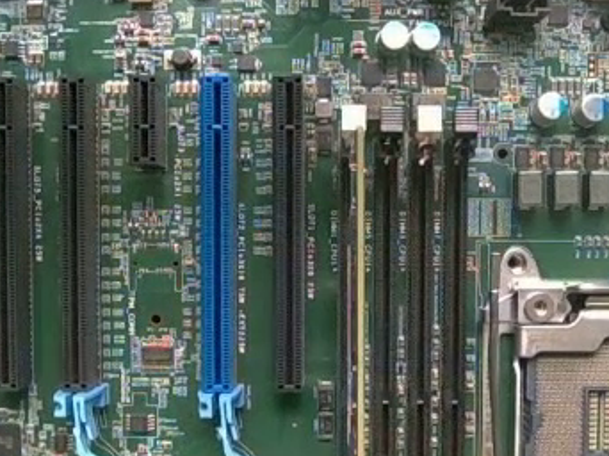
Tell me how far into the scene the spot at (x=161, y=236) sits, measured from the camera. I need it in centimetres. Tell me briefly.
Somewhere near 21.0cm.
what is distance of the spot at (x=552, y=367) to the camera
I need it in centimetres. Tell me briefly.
Looks like 20.4cm.
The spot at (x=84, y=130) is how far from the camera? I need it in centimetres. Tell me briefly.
20.3cm or so.
